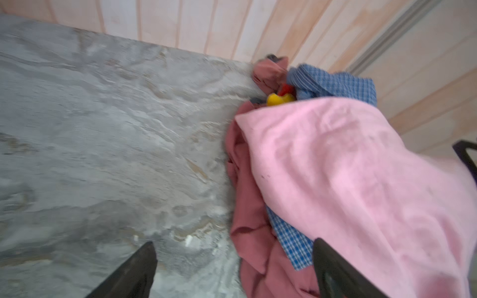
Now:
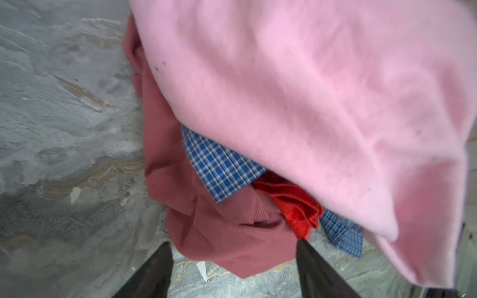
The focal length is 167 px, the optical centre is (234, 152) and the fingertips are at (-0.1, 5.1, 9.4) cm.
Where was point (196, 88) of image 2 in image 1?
[287, 194]
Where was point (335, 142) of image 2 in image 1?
[376, 250]
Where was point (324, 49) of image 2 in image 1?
[367, 192]
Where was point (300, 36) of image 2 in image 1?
[353, 182]
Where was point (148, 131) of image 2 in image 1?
[241, 206]
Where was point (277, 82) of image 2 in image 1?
[341, 207]
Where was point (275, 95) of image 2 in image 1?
[338, 213]
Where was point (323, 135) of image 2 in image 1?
[368, 244]
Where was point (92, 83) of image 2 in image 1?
[203, 164]
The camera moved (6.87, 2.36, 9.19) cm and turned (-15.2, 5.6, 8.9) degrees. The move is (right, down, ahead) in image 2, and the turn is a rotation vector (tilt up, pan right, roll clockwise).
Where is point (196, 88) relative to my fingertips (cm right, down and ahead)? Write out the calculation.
In image 1: (287, 194)
Lens distortion: small
With the camera's turn undone = (287, 194) rotated by (15.2, -5.6, -8.9) degrees = (271, 142)
Parallax in x = 271 - 196 = 75 px
Pixels from centre = 271 - 234 = 37 px
Depth = (focal length × move right - pixels from centre × move ahead) / parallax = (167 × 6.87 - 37 × 9.19) / 75 = (1147.29 - 340.03) / 75 = 807.26 / 75 = 10.8 cm
Right of the camera ≈ -2.4 cm
Down from the camera ≈ -3.9 cm
Offset = (right, down, depth) - fingertips = (-2.4, -3.9, 10.8) - (-0.1, 5.1, 9.4) = (-2.3, -9.0, 1.4) cm
Would closing now pinch that exact spot? no
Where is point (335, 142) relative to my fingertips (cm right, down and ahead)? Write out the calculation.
In image 1: (376, 250)
Lens distortion: small, but non-square pixels can throw off triangulation
Estimated depth ≈ 8.3 cm
Right of the camera = (x - centre x) × depth / focal length = (335 - 234) × 8.3 / 167 = 5.0 cm
Down from the camera = (y - centre y) × depth / focal length = (142 - 152) × 8.3 / 167 = -0.5 cm
Offset = (right, down, depth) - fingertips = (5.0, -0.5, 8.3) - (-0.1, 5.1, 9.4) = (5.1, -5.6, -1.1) cm
Would closing now pinch that exact spot? no
